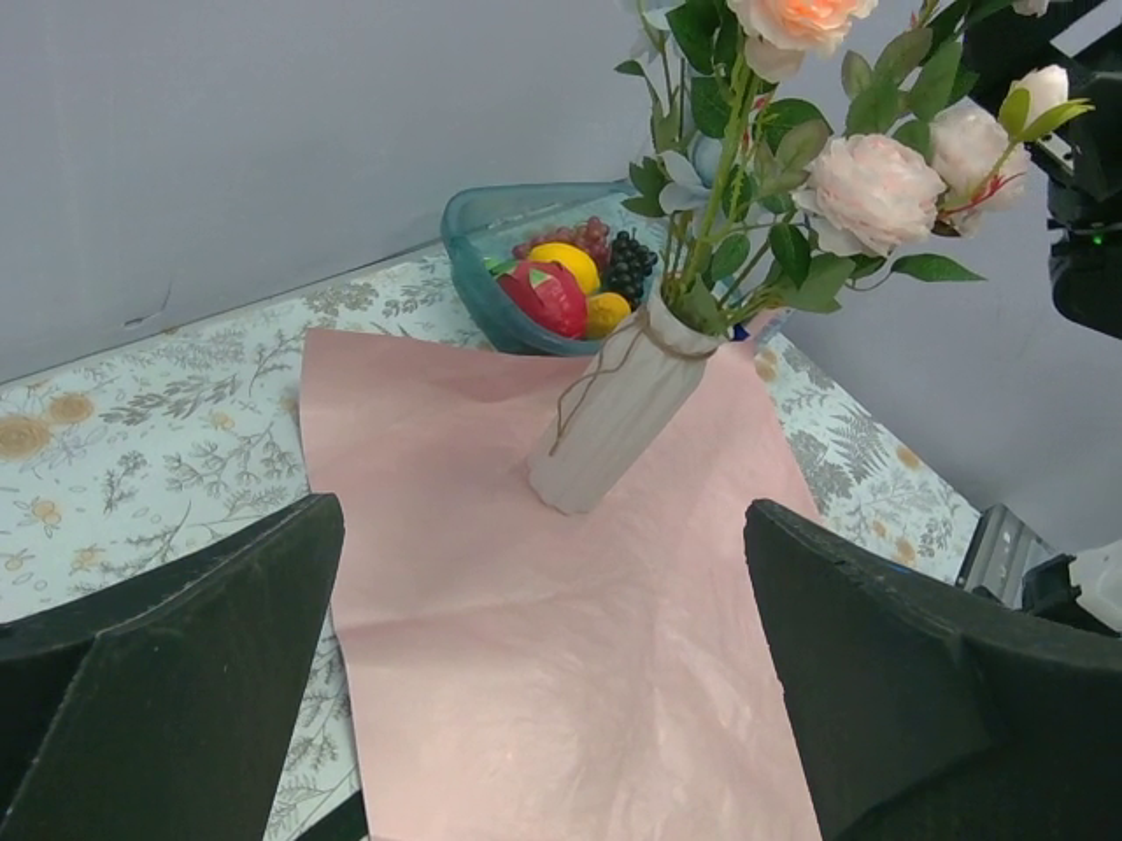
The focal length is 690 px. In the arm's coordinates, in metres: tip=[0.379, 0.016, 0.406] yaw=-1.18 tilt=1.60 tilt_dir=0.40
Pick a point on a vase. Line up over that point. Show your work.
Vase: pixel (649, 367)
Spot straight below the gripper: (311, 839)
Gap right in the image ≈ 0.158 m
Gap up in the image ≈ 0.287 m
Image right, in the arm's axes = (cos(yaw), sin(yaw)) = (cos(-1.18), sin(-1.18)) = (0.381, -0.925)
Image up, in the arm's axes = (-sin(yaw), cos(yaw)) = (0.925, 0.381)
Move = gap right · image right + gap up · image up = 0.158 · (0.381, -0.925) + 0.287 · (0.925, 0.381) = (0.326, -0.037) m
New position = tip + move = (0.379, 0.016) + (0.326, -0.037) = (0.705, -0.021) m
Distance to move = √(0.326² + (-0.037)²) = 0.328 m
Lined up already (within 0.02 m)? 0.328 ≥ 0.02, so no
